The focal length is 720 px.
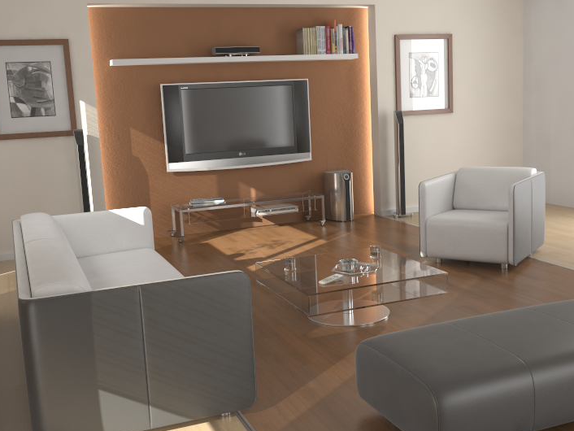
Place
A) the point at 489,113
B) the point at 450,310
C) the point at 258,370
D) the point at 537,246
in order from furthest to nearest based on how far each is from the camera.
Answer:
the point at 489,113, the point at 537,246, the point at 450,310, the point at 258,370

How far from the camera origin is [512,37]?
8439 millimetres

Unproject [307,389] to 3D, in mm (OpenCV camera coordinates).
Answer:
(98, 823, 3403)

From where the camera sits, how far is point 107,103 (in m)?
7.13

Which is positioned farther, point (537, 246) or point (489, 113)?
point (489, 113)

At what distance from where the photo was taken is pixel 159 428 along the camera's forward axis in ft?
10.1

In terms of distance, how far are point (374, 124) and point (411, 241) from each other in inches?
73.9

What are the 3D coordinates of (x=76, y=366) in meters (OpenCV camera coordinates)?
(-0.82, 0.59, 2.82)

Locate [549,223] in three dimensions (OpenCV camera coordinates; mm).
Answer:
(2634, 77, 7188)

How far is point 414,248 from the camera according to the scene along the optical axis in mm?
6344

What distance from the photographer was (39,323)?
2.75 meters

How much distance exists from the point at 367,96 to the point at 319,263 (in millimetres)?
3935

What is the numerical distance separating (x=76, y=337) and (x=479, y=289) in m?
3.02

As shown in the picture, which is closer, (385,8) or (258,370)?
(258,370)

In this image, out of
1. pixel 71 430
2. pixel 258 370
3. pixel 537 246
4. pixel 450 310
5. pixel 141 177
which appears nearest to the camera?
pixel 71 430

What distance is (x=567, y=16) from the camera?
7803mm

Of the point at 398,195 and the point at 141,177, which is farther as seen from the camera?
the point at 398,195

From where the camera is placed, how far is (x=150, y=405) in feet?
9.69

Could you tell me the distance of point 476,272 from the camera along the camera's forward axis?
5.40 meters

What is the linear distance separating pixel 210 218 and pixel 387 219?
6.39 ft

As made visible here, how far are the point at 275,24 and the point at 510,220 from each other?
3592mm

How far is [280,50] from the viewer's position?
7.69 metres

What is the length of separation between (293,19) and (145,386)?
5.56m
